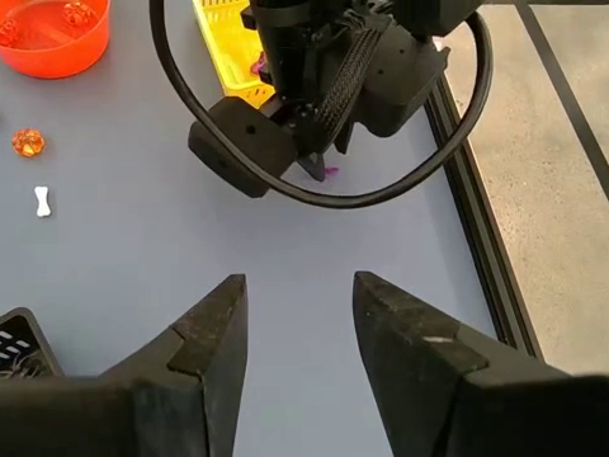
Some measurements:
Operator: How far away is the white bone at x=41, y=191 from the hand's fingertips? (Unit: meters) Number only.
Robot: 0.288
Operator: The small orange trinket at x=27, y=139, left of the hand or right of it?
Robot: left
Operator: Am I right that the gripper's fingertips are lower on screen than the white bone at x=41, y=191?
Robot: yes
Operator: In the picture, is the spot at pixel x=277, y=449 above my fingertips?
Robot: no
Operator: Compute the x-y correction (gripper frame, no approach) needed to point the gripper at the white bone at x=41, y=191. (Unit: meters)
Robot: left 0.182 and down 0.033
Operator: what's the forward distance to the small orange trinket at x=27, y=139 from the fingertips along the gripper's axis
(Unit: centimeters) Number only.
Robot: 24.3
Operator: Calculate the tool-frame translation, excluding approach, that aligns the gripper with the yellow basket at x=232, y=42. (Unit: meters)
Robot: left 0.034 and up 0.082
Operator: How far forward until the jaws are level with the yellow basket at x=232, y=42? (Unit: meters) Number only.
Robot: 0.343
